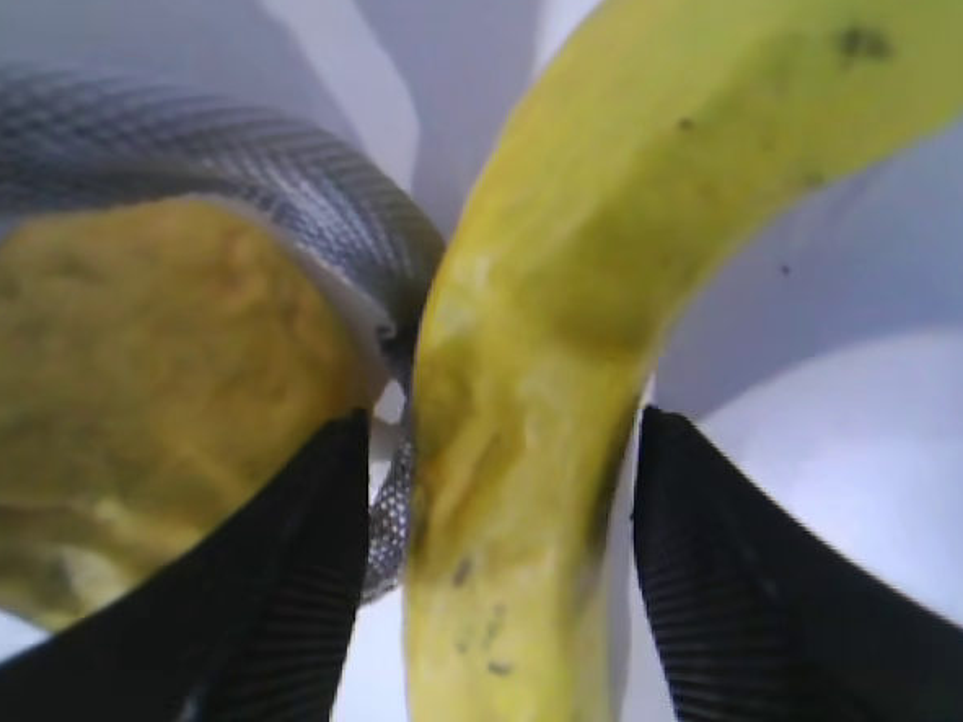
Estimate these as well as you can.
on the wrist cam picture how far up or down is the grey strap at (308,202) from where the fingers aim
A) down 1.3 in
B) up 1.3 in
B
